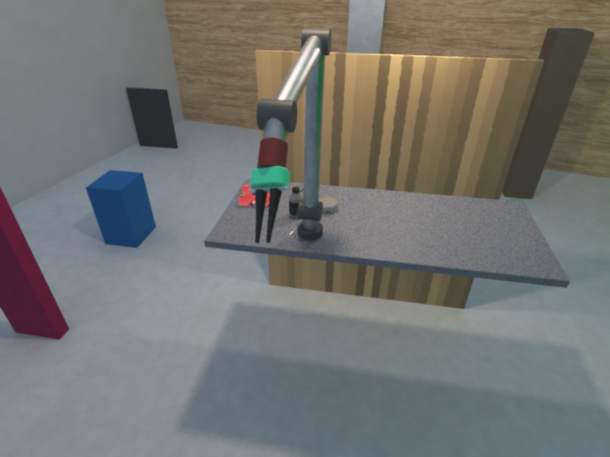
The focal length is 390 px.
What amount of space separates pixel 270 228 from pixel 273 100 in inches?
11.46

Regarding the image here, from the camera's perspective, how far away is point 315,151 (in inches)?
50.00

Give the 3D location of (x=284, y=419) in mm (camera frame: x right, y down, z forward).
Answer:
(-99, 898, 1828)

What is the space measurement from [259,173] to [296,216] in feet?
2.278

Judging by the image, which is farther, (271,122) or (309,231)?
(309,231)

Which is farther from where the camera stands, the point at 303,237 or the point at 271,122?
the point at 303,237

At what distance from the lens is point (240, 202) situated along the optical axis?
5.337 ft

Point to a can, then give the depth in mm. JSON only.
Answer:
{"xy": [329, 205], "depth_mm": 1557}

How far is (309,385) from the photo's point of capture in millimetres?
1976

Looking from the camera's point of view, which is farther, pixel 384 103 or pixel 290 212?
pixel 384 103

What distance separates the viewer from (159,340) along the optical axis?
2.211 m

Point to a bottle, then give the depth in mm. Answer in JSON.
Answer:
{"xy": [294, 202], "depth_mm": 1495}

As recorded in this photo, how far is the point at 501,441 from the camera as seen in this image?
174.6cm

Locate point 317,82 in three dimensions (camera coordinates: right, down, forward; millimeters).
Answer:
(38, -440, 1172)

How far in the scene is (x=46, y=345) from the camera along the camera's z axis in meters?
2.182

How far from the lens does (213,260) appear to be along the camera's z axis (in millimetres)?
2826

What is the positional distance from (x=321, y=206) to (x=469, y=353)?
138.0 centimetres

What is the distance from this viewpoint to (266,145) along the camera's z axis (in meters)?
0.848

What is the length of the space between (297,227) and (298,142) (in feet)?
2.402
